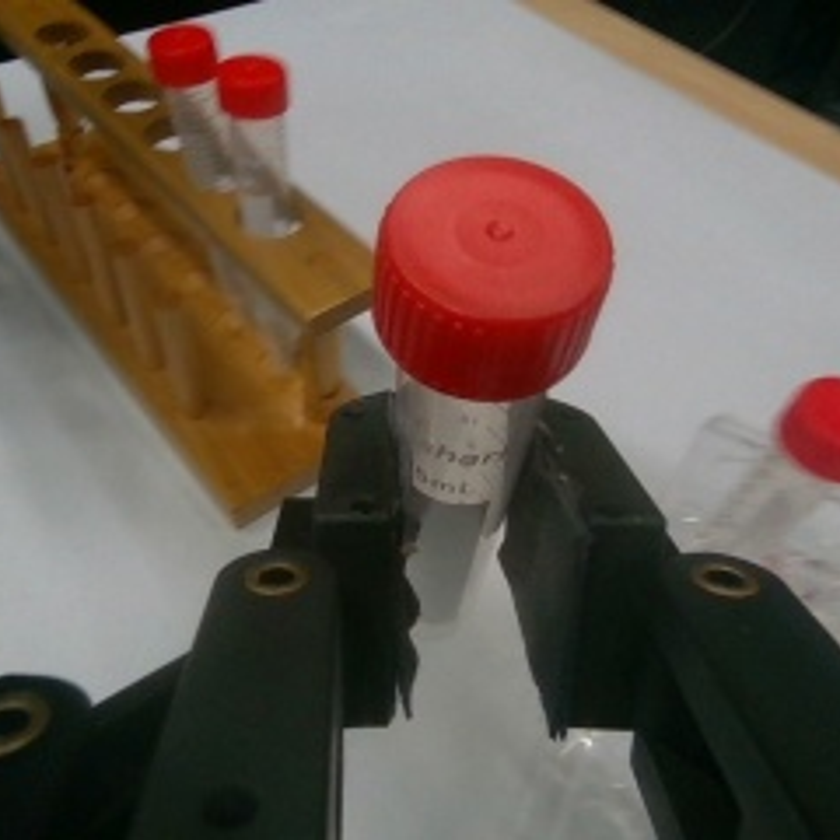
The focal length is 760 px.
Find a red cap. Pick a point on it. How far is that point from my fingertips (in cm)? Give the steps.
Where the fingertips would meet: pixel (440, 463), depth ≈ 11.2 cm
Red cap: pixel (491, 239), depth ≈ 5.2 cm
Forward = object depth - fingertip depth = 5.2 - 11.2 = -6.0 cm
Right of the fingertips ≈ -0.1 cm
Down from the fingertips ≈ -1.9 cm
Straight-line distance = √(forward² + right² + down²) = √((-6.0)² + (-0.1)² + (-1.9)²) = 6.3 cm
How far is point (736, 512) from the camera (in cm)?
18.3
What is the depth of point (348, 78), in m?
0.476
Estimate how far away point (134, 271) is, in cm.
25.2
